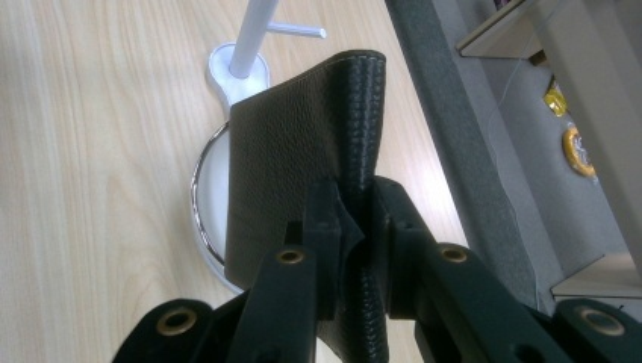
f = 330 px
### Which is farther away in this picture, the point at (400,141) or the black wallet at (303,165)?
The point at (400,141), it's more distant.

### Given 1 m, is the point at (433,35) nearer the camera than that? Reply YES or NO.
NO

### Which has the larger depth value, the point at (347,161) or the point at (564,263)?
It would be the point at (564,263).

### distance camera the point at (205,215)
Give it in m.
0.215 m from the camera.

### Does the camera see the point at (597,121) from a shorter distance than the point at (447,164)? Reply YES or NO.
YES

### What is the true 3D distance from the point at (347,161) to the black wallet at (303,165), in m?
Looks like 0.026 m.

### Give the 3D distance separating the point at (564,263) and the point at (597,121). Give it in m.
Straight line: 0.842 m.

